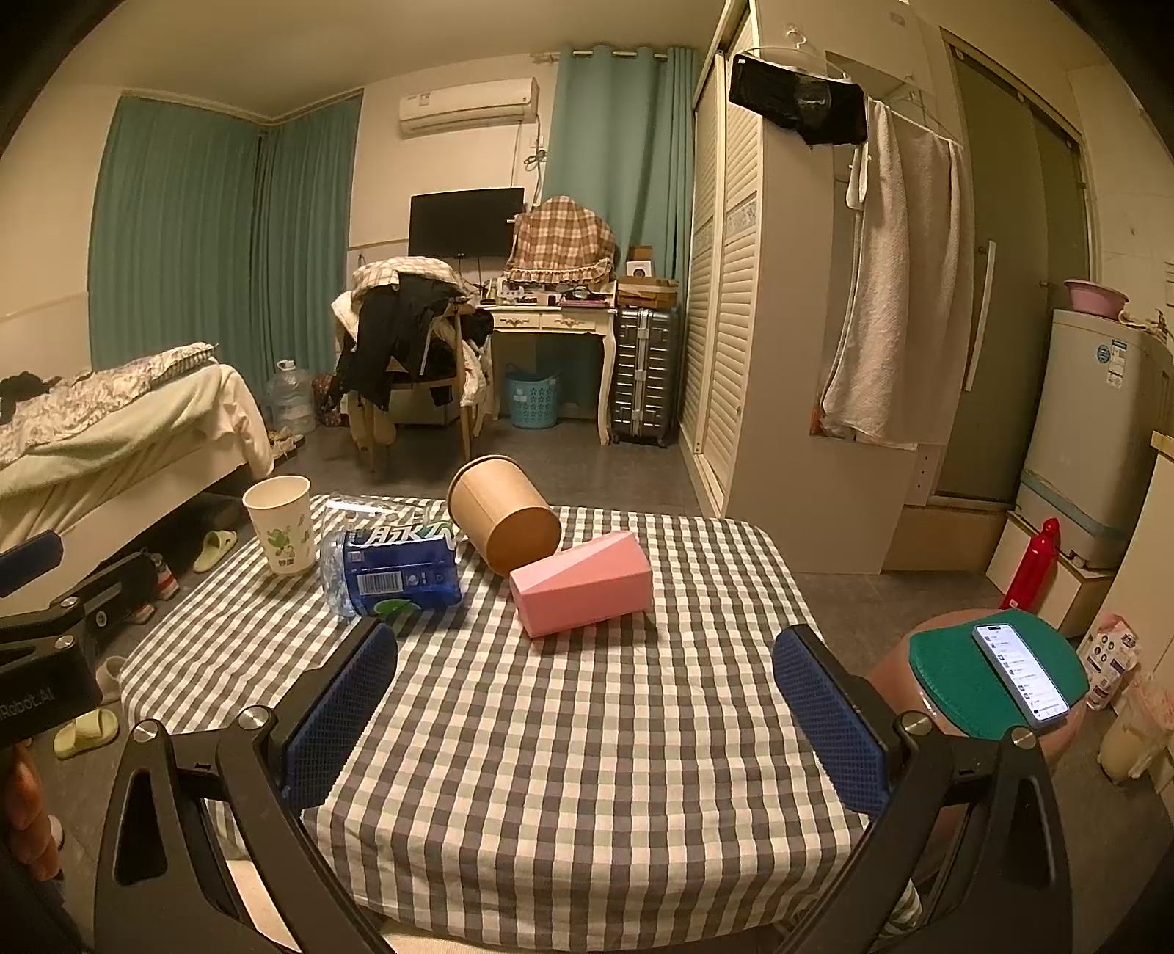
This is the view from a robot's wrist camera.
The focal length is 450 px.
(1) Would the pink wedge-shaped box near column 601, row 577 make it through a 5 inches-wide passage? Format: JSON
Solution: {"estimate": true}
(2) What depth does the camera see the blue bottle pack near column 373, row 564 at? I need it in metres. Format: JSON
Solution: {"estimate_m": 0.305}
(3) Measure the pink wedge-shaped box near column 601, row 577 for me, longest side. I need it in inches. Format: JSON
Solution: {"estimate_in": 3.9}
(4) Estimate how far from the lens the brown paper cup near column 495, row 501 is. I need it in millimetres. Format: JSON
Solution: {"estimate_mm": 378}
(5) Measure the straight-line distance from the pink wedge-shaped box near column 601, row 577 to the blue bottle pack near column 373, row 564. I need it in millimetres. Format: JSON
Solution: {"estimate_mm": 169}
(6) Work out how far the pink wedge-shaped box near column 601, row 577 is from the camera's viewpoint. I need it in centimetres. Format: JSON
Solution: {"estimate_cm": 31.7}
